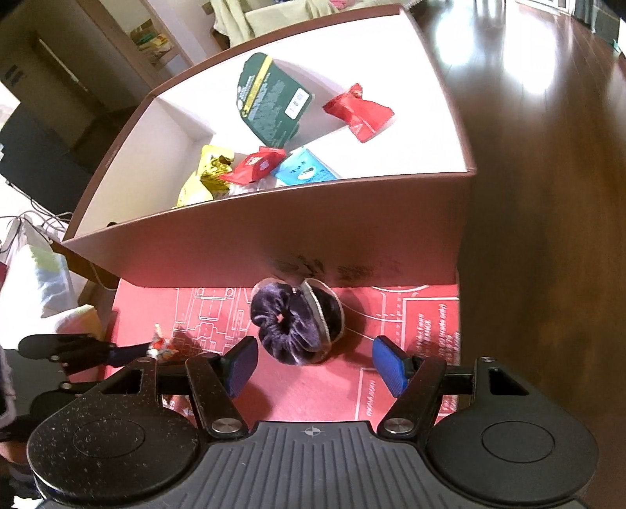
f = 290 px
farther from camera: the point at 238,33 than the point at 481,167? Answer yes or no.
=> Yes.
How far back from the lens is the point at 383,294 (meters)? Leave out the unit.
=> 0.212
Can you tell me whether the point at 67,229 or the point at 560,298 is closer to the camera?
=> point at 67,229
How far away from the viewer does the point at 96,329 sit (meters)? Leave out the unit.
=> 0.300
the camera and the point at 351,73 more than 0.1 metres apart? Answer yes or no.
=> Yes.
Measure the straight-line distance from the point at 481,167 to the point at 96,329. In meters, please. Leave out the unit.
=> 1.249
